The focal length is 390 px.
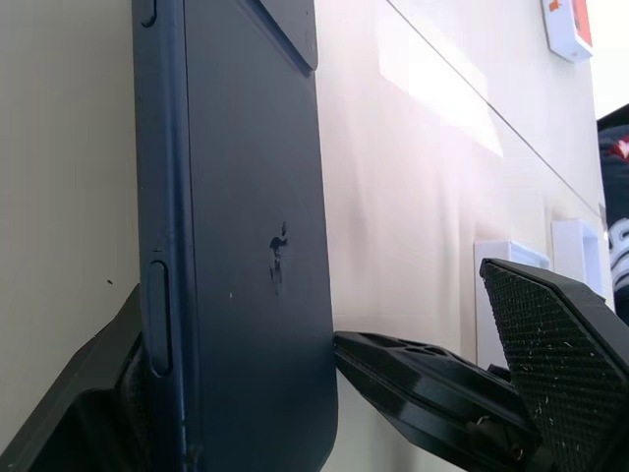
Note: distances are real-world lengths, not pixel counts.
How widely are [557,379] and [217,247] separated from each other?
6.5cm

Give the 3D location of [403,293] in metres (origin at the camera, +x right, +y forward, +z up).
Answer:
(0.046, 0.201, -0.030)

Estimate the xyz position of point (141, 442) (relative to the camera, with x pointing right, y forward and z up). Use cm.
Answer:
(-2.8, 6.1, -3.3)

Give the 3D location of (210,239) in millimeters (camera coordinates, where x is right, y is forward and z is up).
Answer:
(-19, 70, 0)

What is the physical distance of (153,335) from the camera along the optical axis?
63 millimetres

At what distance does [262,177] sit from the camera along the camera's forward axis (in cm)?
9.4

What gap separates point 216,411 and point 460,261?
0.22m

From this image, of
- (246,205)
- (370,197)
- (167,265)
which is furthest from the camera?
(370,197)

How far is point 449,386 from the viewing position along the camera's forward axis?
12.4cm

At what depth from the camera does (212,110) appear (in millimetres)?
73

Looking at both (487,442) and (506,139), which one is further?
(506,139)

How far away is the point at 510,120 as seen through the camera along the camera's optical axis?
343mm

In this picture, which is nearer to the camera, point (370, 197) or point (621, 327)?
point (621, 327)

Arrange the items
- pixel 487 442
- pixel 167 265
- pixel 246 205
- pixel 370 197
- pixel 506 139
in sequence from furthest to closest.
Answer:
pixel 506 139 → pixel 370 197 → pixel 487 442 → pixel 246 205 → pixel 167 265

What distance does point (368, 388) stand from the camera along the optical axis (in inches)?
5.15

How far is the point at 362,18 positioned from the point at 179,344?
0.633 feet

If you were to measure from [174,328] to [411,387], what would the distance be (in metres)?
0.09

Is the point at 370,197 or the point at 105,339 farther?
the point at 370,197

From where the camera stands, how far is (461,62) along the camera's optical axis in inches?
11.10

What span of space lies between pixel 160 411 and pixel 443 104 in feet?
0.83

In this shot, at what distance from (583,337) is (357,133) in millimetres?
141

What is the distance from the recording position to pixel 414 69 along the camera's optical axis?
23.4cm

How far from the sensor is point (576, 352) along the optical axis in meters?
0.06
